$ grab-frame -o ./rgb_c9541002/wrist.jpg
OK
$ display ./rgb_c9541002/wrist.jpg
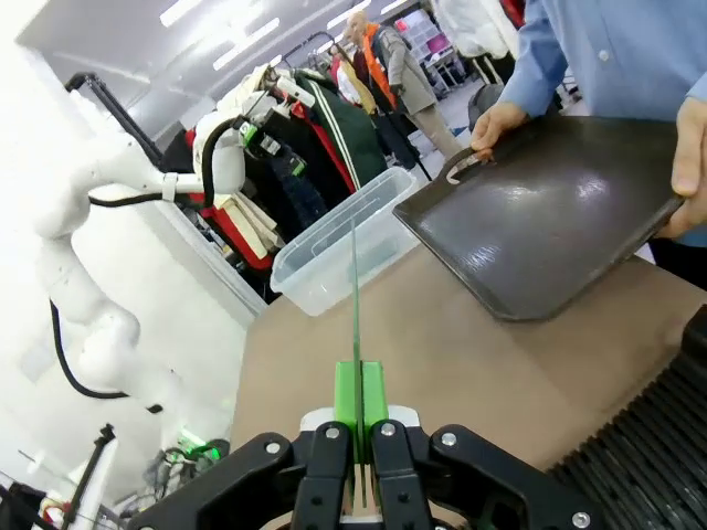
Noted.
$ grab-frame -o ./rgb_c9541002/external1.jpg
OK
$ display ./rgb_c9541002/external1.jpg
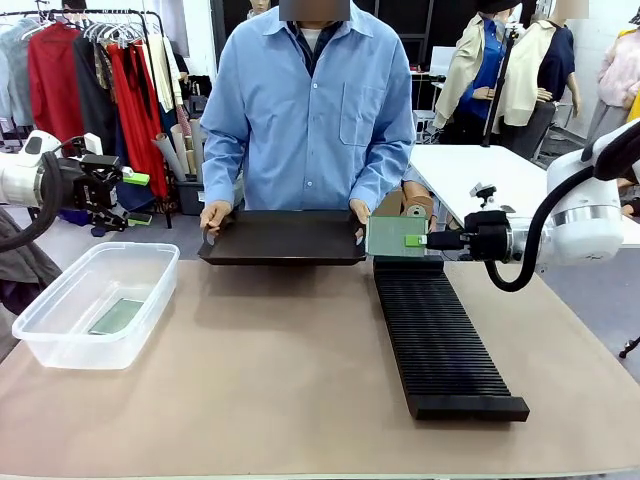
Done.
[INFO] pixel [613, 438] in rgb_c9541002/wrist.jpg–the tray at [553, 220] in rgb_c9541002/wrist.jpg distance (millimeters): 219
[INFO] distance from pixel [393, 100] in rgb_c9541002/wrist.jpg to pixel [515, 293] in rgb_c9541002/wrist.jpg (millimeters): 3066
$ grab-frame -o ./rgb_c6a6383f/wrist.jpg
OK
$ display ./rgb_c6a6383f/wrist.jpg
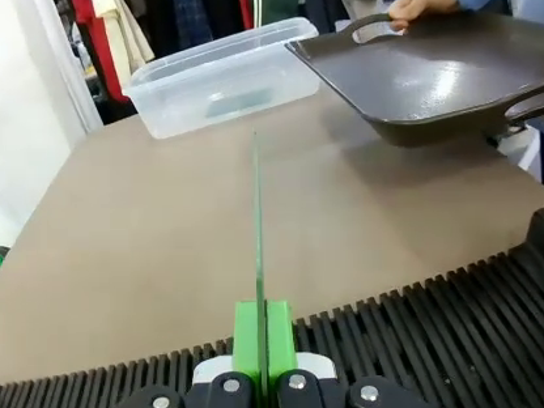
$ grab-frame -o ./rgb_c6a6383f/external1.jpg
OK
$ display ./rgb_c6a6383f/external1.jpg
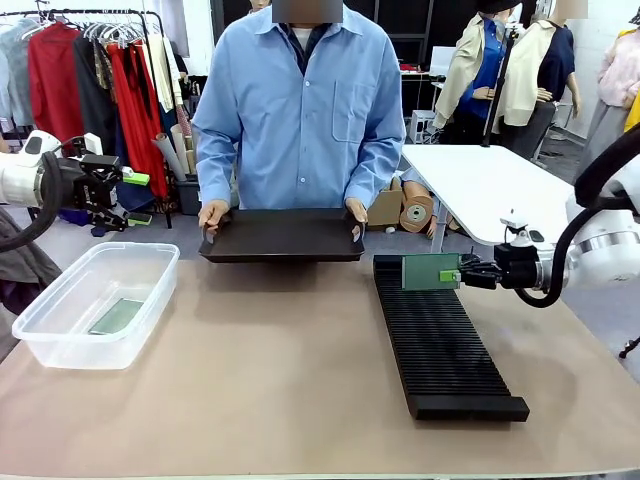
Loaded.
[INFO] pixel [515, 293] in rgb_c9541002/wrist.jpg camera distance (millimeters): 317
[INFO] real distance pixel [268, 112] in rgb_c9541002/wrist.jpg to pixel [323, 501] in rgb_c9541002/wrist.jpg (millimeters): 709
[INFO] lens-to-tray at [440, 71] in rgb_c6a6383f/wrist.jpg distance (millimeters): 445
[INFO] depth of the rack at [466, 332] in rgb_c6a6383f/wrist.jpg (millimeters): 259
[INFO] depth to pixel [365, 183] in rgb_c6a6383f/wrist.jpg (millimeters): 461
